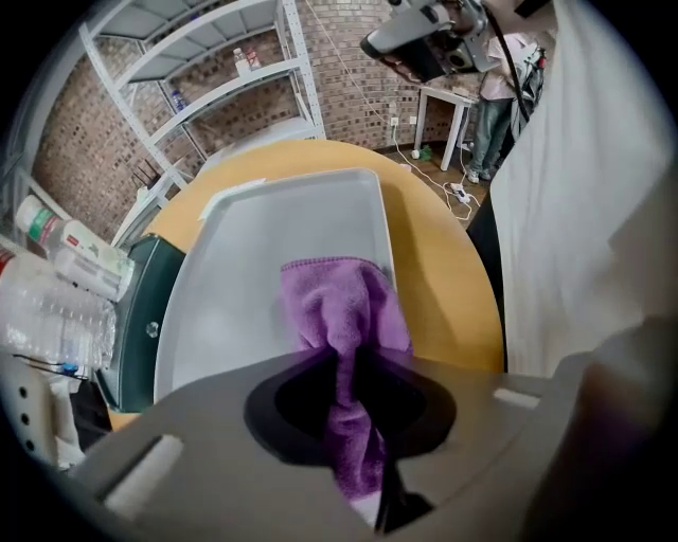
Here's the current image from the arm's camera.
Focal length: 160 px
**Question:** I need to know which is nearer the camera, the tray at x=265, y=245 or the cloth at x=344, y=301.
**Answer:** the cloth

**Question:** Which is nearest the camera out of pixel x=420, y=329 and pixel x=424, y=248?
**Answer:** pixel x=420, y=329

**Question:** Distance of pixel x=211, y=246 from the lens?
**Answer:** 19.2 centimeters

